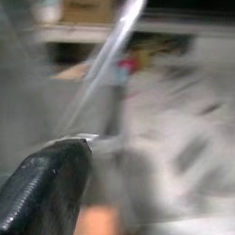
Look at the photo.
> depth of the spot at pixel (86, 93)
76 centimeters
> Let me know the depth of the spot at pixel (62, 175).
8 centimeters
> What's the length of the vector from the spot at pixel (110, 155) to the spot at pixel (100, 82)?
22 centimeters
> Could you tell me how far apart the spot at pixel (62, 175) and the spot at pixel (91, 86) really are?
68 centimeters
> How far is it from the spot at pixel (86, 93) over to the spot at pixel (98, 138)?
13 centimeters
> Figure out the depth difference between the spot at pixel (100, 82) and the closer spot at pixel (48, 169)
67 centimeters
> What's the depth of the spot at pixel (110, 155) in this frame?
86 centimeters
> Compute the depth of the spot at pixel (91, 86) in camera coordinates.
75 centimeters
